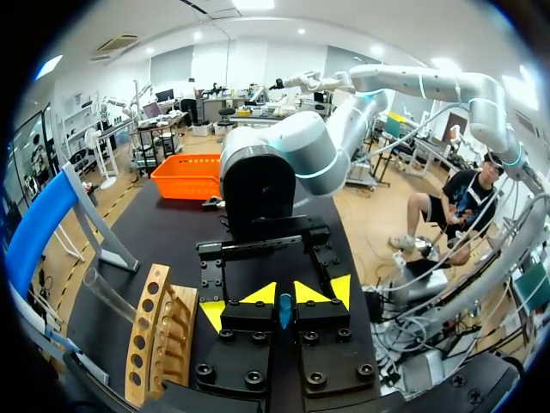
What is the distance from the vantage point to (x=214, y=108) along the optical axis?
3192 millimetres

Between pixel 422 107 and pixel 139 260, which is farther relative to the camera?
pixel 422 107

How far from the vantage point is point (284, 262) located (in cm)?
37.9

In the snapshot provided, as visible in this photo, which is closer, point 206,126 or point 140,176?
point 140,176

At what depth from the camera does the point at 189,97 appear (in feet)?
11.16

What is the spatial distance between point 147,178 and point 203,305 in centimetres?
260.4

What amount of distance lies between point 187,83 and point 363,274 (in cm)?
518.4

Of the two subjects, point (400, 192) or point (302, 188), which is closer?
point (302, 188)

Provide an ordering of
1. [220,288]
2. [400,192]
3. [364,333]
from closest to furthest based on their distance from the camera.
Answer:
[220,288] < [364,333] < [400,192]

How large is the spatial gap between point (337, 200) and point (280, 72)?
13.462ft

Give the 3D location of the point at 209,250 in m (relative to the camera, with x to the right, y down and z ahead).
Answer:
(-0.070, 0.033, 0.160)

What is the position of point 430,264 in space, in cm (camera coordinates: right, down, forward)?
(80.0, 26.8, 73.1)

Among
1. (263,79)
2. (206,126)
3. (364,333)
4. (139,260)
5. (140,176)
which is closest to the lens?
(364,333)

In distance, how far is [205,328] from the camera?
9.87 inches

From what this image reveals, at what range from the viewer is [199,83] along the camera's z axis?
3.76m

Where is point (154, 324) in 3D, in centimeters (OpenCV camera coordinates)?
(-18.0, 15.2, 17.0)

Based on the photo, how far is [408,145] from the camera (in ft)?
6.39

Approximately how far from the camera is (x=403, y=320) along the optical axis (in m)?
0.67

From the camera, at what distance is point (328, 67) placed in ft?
11.91

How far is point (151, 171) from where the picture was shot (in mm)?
1898

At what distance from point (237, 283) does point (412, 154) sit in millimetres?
4066

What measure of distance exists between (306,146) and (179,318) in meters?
0.34

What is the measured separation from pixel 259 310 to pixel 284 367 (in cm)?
24.0
